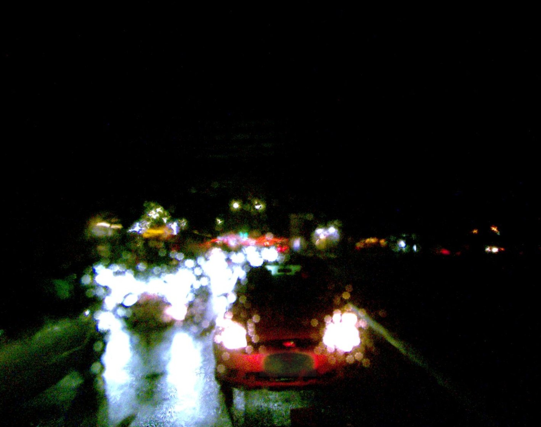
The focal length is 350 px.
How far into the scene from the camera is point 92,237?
73.0 feet

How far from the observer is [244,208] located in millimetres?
80855

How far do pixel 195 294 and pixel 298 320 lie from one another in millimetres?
5879

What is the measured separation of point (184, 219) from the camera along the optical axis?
75.6 metres

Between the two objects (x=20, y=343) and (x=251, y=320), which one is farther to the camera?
(x=251, y=320)

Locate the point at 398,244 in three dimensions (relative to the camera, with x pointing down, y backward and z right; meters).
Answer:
(5.46, -62.01, 23.37)

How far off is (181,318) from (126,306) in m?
1.25

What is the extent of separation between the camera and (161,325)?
7.94m

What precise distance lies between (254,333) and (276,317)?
360 millimetres

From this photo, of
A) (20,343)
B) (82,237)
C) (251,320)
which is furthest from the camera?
(82,237)

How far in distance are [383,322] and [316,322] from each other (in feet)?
10.8

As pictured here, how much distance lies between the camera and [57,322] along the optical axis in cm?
375

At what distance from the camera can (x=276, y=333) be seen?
3459mm

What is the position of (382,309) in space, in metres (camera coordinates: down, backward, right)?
(2.21, -7.82, 2.64)

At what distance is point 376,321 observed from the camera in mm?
6651

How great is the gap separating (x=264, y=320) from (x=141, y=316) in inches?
208

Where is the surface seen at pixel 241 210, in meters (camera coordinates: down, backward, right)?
(-0.66, -80.37, -6.44)

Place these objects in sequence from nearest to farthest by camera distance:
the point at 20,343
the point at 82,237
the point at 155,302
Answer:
the point at 20,343, the point at 155,302, the point at 82,237

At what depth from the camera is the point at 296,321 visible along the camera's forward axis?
3.73m

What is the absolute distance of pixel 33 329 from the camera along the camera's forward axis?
3314mm

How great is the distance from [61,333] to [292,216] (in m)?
38.5

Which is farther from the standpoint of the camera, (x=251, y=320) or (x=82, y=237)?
(x=82, y=237)
